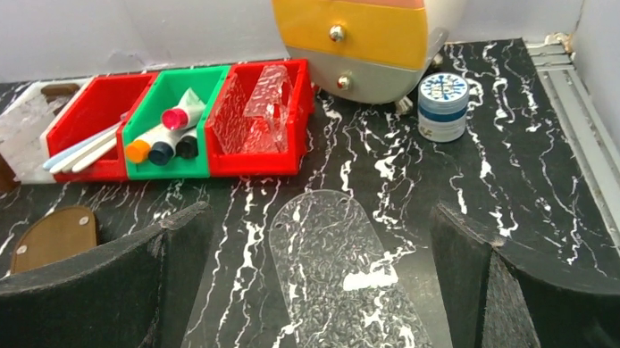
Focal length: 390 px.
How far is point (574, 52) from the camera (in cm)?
64.9
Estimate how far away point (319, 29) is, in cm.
51.7
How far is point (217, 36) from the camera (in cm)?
73.3
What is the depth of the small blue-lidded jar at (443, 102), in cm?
51.3
